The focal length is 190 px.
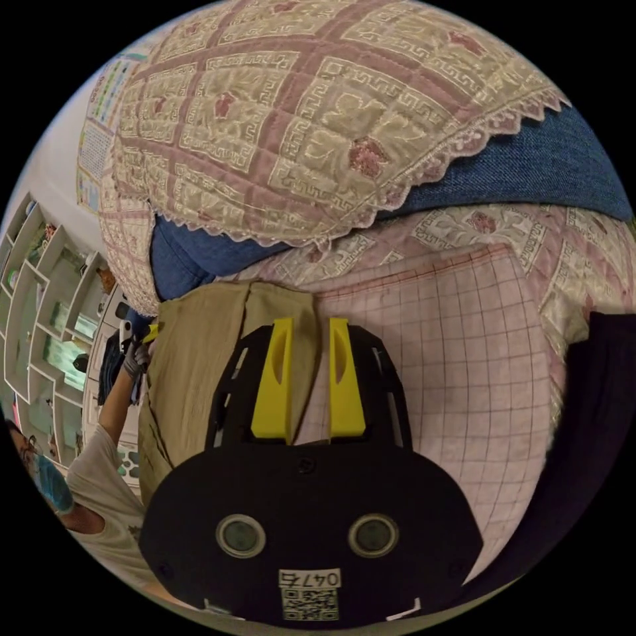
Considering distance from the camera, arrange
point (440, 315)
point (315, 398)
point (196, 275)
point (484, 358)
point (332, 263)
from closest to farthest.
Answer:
1. point (484, 358)
2. point (440, 315)
3. point (315, 398)
4. point (332, 263)
5. point (196, 275)

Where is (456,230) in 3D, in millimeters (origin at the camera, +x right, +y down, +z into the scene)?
(153, -103, 160)

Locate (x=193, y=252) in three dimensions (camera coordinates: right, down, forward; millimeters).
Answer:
(-270, -151, 331)

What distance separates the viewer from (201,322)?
1.312 feet

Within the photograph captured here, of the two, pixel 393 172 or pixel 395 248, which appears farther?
pixel 395 248

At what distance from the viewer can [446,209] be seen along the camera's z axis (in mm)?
170

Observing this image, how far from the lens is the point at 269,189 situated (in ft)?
0.549

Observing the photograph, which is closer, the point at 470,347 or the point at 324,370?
the point at 470,347

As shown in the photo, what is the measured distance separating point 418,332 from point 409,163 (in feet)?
0.495

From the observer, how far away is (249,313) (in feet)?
0.972

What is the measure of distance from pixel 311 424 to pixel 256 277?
27.9cm

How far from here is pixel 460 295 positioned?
144mm

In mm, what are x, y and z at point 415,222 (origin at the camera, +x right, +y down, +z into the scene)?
(120, -124, 196)

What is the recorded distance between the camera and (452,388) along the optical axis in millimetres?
127

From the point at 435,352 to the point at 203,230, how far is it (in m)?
0.357

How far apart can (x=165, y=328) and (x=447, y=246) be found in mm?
847

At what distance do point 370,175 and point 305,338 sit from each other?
18.4 centimetres

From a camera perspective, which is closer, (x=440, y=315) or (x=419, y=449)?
(x=419, y=449)

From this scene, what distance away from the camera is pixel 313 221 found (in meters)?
0.202

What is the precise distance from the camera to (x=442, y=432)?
11.8 cm

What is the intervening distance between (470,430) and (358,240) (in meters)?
0.252

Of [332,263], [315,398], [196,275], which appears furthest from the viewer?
[196,275]

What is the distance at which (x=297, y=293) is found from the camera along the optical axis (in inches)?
9.97
